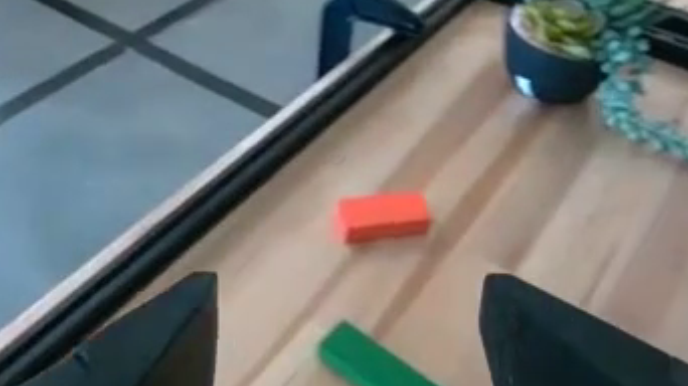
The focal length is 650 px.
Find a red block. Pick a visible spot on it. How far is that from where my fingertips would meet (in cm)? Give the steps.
Where the fingertips would meet: pixel (362, 306), depth ≈ 11.0 cm
Red block: pixel (381, 216), depth ≈ 44.8 cm
Ahead = object depth - fingertip depth = 44.8 - 11.0 = 33.8 cm
Right of the fingertips ≈ 4.4 cm
Down from the fingertips ≈ -0.3 cm
Distance = sqrt(ahead^2 + right^2 + down^2) = sqrt(33.8^2 + 4.4^2 + (-0.3)^2) = 34.1 cm
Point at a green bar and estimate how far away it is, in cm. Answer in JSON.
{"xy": [359, 358], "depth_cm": 37.1}
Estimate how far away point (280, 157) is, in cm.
49.9
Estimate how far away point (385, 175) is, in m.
0.498
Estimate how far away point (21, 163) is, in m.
1.752
